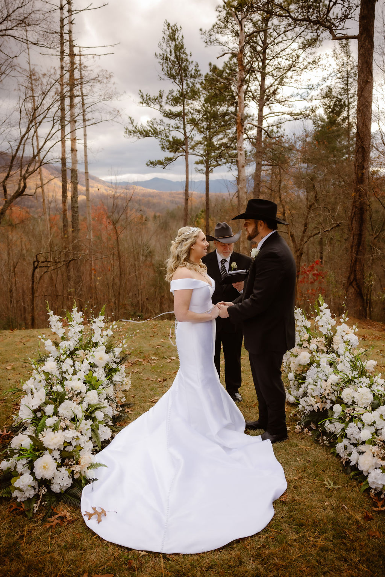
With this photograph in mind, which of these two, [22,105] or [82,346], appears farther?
[22,105]

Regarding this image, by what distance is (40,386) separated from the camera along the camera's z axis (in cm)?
367

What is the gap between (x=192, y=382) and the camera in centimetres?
392

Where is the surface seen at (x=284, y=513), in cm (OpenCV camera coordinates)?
(80, 196, 307)

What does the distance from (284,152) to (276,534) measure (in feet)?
53.6

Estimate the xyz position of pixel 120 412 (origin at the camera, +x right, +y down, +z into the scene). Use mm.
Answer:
(-1014, 1751, 4988)

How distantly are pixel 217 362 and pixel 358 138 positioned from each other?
8.69 metres

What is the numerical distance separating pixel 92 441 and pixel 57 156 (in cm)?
889

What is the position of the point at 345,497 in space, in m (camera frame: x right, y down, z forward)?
(1.41, 1.93, 3.25)

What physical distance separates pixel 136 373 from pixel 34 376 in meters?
3.06

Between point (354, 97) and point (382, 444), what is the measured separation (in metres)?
22.3

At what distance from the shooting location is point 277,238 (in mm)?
3961

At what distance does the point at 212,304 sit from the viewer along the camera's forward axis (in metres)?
4.08

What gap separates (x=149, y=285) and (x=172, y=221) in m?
17.2

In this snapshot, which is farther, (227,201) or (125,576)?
(227,201)

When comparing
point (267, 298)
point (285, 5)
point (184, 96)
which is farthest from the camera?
point (184, 96)

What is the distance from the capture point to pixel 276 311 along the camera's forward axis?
3920 mm

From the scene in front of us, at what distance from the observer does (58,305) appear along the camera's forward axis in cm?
1330

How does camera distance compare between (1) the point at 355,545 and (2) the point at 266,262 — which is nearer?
(1) the point at 355,545

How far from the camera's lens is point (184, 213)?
21.8 metres

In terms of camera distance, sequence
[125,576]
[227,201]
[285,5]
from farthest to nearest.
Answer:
[227,201], [285,5], [125,576]

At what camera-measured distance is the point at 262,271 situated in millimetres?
3871

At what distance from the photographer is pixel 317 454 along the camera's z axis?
13.0 feet
